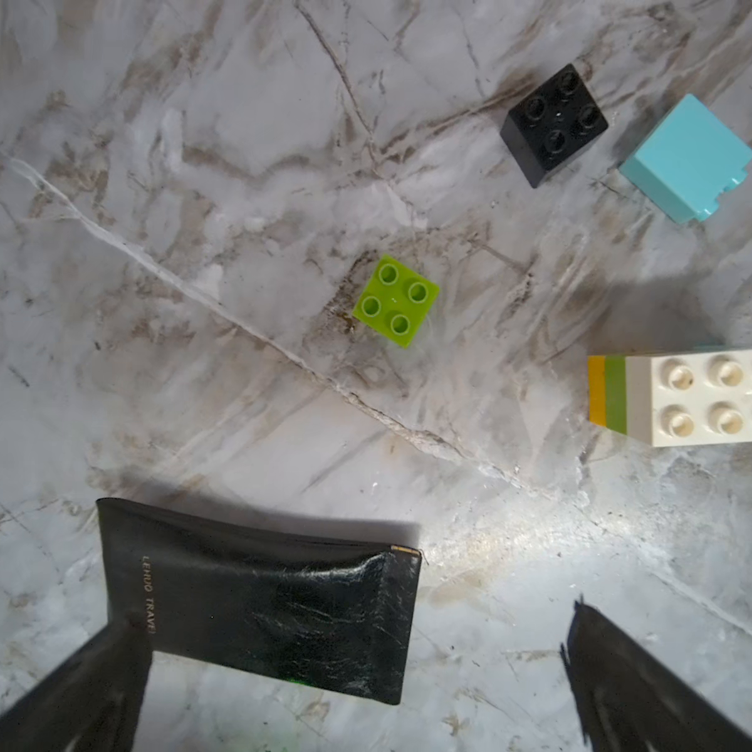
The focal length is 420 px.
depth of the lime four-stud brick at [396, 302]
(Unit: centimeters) Depth: 20.1 centimeters.
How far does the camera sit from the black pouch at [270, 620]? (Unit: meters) Somewhere near 0.225 meters.
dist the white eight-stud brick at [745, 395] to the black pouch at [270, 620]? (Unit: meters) Just about 0.230 meters.
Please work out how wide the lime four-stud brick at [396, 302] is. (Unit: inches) It measures about 1.2 inches.
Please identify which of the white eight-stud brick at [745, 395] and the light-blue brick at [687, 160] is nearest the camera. Looks like the white eight-stud brick.
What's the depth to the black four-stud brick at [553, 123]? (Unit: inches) Around 7.3 inches.
